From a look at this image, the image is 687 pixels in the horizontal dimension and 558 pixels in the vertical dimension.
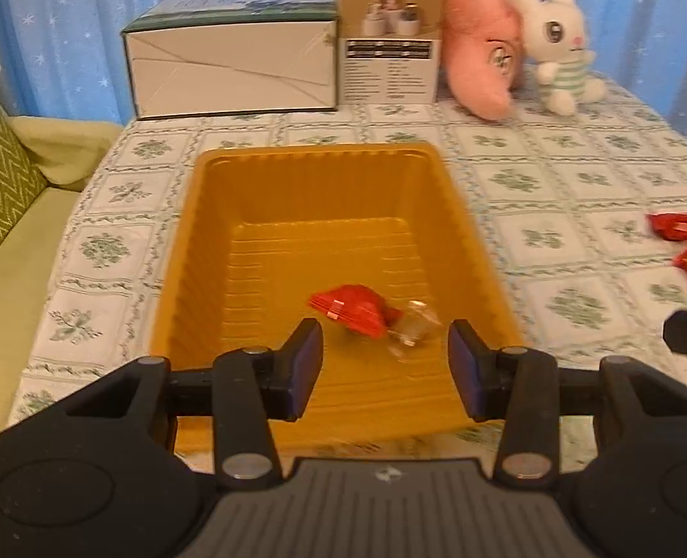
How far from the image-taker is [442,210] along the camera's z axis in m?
0.362

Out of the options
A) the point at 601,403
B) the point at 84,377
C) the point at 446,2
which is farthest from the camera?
the point at 446,2

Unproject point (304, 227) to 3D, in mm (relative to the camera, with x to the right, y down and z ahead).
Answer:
(-35, -46, 427)

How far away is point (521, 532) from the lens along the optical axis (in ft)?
0.164

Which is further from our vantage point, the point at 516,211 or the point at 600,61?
the point at 600,61

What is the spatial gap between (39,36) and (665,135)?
1.367 m

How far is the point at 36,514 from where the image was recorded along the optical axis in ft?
0.160

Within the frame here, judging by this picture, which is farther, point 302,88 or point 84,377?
point 302,88

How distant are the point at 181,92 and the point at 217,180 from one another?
0.771 feet

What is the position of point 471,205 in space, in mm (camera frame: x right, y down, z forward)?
(124, -71, 447)

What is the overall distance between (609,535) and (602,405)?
0.133 ft

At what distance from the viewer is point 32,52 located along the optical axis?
3.111 ft

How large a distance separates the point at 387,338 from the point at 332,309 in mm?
55

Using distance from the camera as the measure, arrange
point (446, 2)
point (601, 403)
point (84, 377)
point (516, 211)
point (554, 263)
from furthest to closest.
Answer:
point (446, 2) > point (516, 211) > point (554, 263) > point (84, 377) > point (601, 403)

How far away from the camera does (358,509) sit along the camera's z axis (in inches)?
2.24

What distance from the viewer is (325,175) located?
41.0 cm

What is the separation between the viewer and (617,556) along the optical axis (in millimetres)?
42

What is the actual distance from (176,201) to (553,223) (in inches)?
14.56

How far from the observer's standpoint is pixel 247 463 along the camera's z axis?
2.61 inches

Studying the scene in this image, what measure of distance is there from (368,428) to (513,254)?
0.244 m

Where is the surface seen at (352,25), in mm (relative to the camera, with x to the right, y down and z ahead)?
(7, -309, 527)

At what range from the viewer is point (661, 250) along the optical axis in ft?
1.304

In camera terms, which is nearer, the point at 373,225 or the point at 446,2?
the point at 373,225
